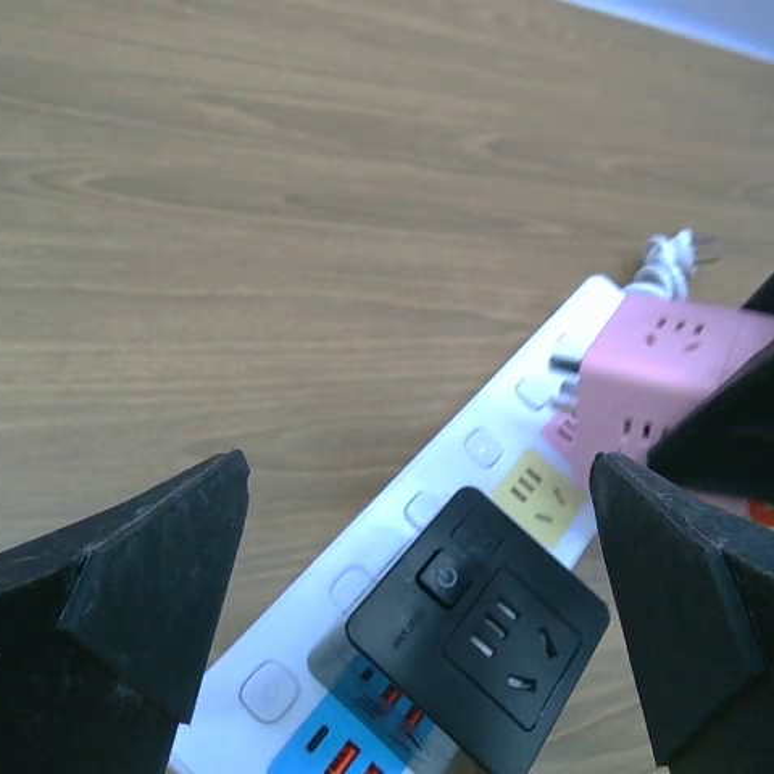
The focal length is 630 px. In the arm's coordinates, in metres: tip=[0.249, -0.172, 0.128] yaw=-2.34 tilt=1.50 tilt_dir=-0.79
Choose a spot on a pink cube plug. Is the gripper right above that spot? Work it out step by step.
Pink cube plug: pixel (650, 379)
Going straight down, the gripper lands at: (336, 584)
Error right in the image ≈ 0.076 m
Error up in the image ≈ 0.046 m
Image right, in the arm's axes = (cos(yaw), sin(yaw)) = (cos(-2.34), sin(-2.34)) = (-0.696, -0.718)
Image up, in the arm's axes = (-sin(yaw), cos(yaw)) = (0.718, -0.696)
Move = error right × image right + error up × image up = 0.076 × (-0.696, -0.718) + 0.046 × (0.718, -0.696) = (-0.020, -0.087) m
Target = tip + move = (0.249, -0.172) + (-0.020, -0.087) = (0.229, -0.259) m
Length of the move = √((-0.020)² + (-0.087)²) = 0.089 m
Lined up (within 0.02 m)? 0.089 ≥ 0.02, so no
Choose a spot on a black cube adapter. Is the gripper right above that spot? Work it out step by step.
Black cube adapter: pixel (481, 621)
Going straight down, the gripper lands at: (336, 584)
Error right in the image ≈ 0.029 m
Error up in the image ≈ -0.025 m
Image right, in the arm's axes = (cos(yaw), sin(yaw)) = (cos(-2.34), sin(-2.34)) = (-0.696, -0.718)
Image up, in the arm's axes = (-sin(yaw), cos(yaw)) = (0.718, -0.696)
Move = error right × image right + error up × image up = 0.029 × (-0.696, -0.718) + (-0.025) × (0.718, -0.696) = (-0.038, -0.003) m
Target = tip + move = (0.249, -0.172) + (-0.038, -0.003) = (0.211, -0.175) m
Length of the move = √((-0.038)² + (-0.003)²) = 0.038 m
Lined up (within 0.02 m)? 0.038 ≥ 0.02, so no
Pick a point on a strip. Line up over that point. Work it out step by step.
Strip: pixel (473, 444)
Going straight down, the gripper lands at: (336, 584)
Error right in the image ≈ 0.053 m
Error up in the image ≈ 0.066 m
Image right, in the arm's axes = (cos(yaw), sin(yaw)) = (cos(-2.34), sin(-2.34)) = (-0.696, -0.718)
Image up, in the arm's axes = (-sin(yaw), cos(yaw)) = (0.718, -0.696)
Move = error right × image right + error up × image up = 0.053 × (-0.696, -0.718) + 0.066 × (0.718, -0.696) = (0.011, -0.084) m
Target = tip + move = (0.249, -0.172) + (0.011, -0.084) = (0.260, -0.256) m
Length of the move = √(0.011² + (-0.084)²) = 0.085 m
Lined up to begin with (within 0.02 m)? 0.085 ≥ 0.02, so no
